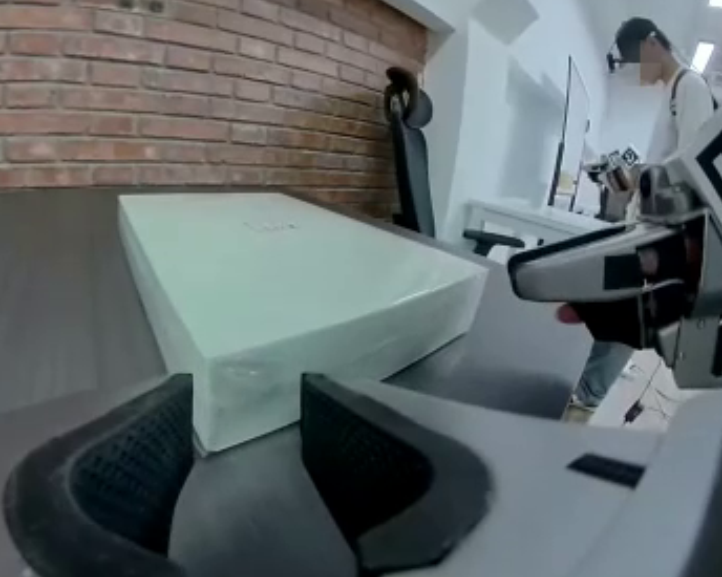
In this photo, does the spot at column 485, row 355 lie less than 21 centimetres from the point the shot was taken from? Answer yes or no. no
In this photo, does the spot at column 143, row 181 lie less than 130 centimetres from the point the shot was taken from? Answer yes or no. yes
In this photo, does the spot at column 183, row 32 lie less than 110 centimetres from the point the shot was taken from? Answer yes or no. yes
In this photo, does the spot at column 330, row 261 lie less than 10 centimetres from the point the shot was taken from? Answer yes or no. no
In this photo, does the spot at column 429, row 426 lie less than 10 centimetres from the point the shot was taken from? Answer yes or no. yes
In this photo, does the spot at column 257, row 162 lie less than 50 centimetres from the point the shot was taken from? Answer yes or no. no
